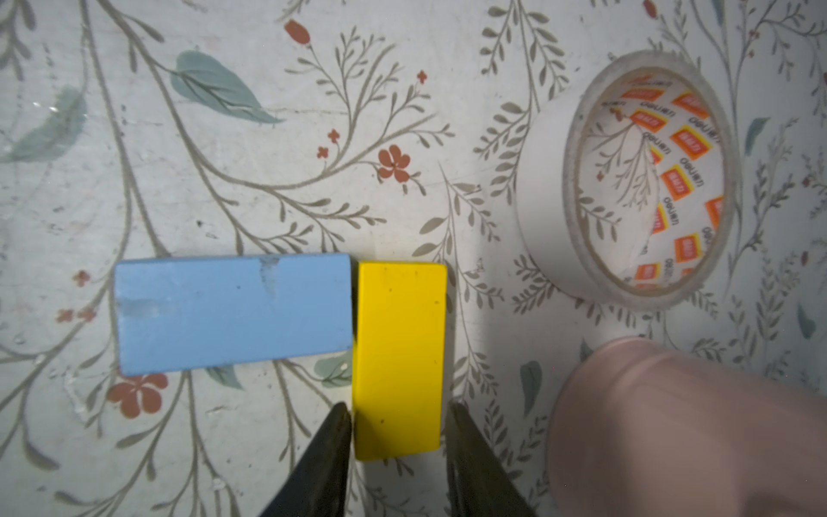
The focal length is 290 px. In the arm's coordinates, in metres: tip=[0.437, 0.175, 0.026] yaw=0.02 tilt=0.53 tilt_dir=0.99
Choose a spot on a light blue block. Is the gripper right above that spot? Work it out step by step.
Light blue block: at (234, 312)
Going straight down, the gripper lands at: (401, 416)
Error right in the image ≈ -0.049 m
Error up in the image ≈ 0.036 m
Image right, in the arm's axes = (cos(yaw), sin(yaw)) = (cos(0.02), sin(0.02)) = (1.000, 0.020)
Image up, in the arm's axes = (-sin(yaw), cos(yaw)) = (-0.020, 1.000)
Move = error right × image right + error up × image up = -0.049 × (1.000, 0.020) + 0.036 × (-0.020, 1.000) = (-0.050, 0.035) m
Goal = tip + move = (0.437, 0.175) + (-0.050, 0.035) = (0.387, 0.210) m
Distance to move = √((-0.050)² + 0.035²) = 0.061 m
Lined up (within 0.02 m)? 0.061 ≥ 0.02, so no
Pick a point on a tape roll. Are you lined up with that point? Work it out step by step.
Tape roll: at (626, 178)
Going straight down, the gripper lands at: (401, 416)
Error right in the image ≈ 0.117 m
Error up in the image ≈ 0.084 m
Image right, in the arm's axes = (cos(yaw), sin(yaw)) = (cos(0.02), sin(0.02)) = (1.000, 0.020)
Image up, in the arm's axes = (-sin(yaw), cos(yaw)) = (-0.020, 1.000)
Move = error right × image right + error up × image up = 0.117 × (1.000, 0.020) + 0.084 × (-0.020, 1.000) = (0.115, 0.086) m
Goal = tip + move = (0.437, 0.175) + (0.115, 0.086) = (0.552, 0.261) m
Distance to move = √(0.115² + 0.086²) = 0.144 m
Lined up (within 0.02 m)? 0.144 ≥ 0.02, so no
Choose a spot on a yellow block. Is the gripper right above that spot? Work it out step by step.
Yellow block: at (401, 358)
Going straight down, the gripper lands at: (401, 416)
Error right in the image ≈ -0.001 m
Error up in the image ≈ 0.019 m
Image right, in the arm's axes = (cos(yaw), sin(yaw)) = (cos(0.02), sin(0.02)) = (1.000, 0.020)
Image up, in the arm's axes = (-sin(yaw), cos(yaw)) = (-0.020, 1.000)
Move = error right × image right + error up × image up = -0.001 × (1.000, 0.020) + 0.019 × (-0.020, 1.000) = (-0.001, 0.019) m
Goal = tip + move = (0.437, 0.175) + (-0.001, 0.019) = (0.436, 0.194) m
Distance to move = √((-0.001)² + 0.019²) = 0.019 m
Lined up (within 0.02 m)? 0.019 < 0.02, so yes
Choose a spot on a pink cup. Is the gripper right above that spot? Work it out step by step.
Pink cup: at (672, 425)
Going straight down, the gripper lands at: (401, 416)
Error right in the image ≈ 0.087 m
Error up in the image ≈ -0.003 m
Image right, in the arm's axes = (cos(yaw), sin(yaw)) = (cos(0.02), sin(0.02)) = (1.000, 0.020)
Image up, in the arm's axes = (-sin(yaw), cos(yaw)) = (-0.020, 1.000)
Move = error right × image right + error up × image up = 0.087 × (1.000, 0.020) + (-0.003) × (-0.020, 1.000) = (0.087, -0.001) m
Goal = tip + move = (0.437, 0.175) + (0.087, -0.001) = (0.524, 0.174) m
Distance to move = √(0.087² + (-0.001)²) = 0.087 m
Lined up (within 0.02 m)? 0.087 ≥ 0.02, so no
